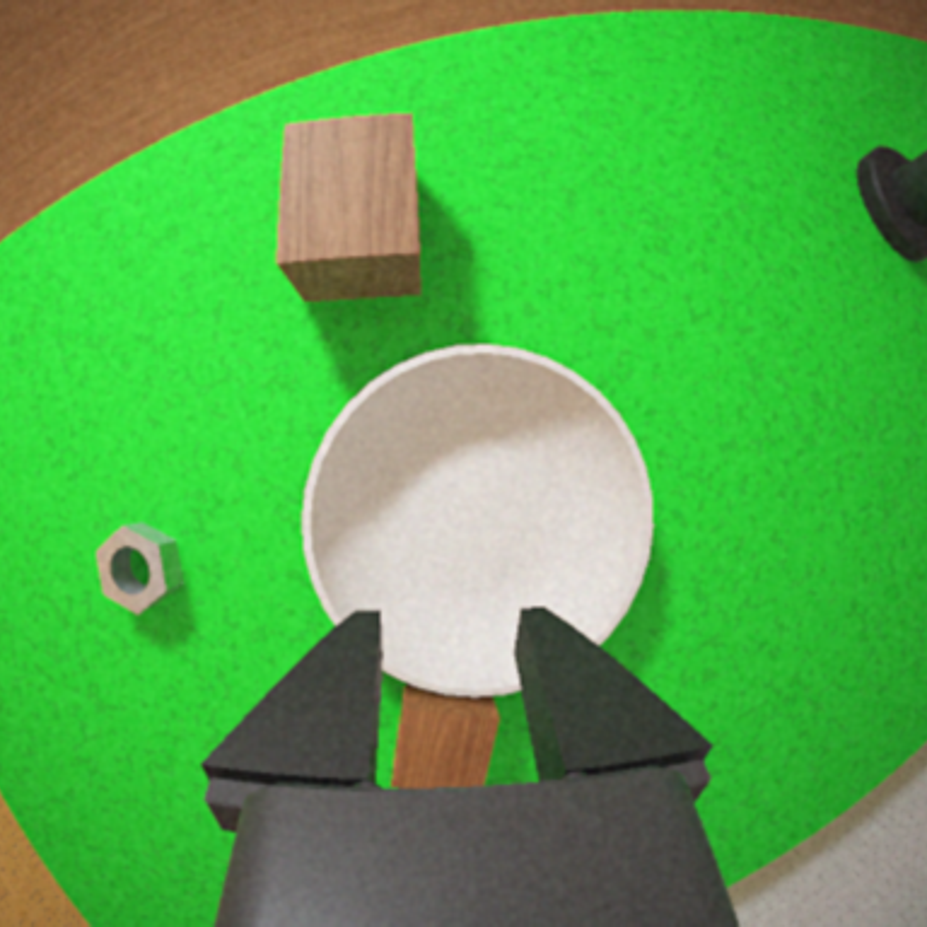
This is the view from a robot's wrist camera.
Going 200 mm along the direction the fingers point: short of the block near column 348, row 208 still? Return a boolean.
false
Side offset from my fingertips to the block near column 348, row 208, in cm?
Best guess: 3.6 cm left.
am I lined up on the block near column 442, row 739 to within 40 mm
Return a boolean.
false
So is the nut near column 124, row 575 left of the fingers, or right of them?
Left, judging by the image.
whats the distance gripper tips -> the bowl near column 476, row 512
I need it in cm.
11.2 cm, roughly.
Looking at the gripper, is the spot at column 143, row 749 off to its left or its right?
Left, as far as I can tell.
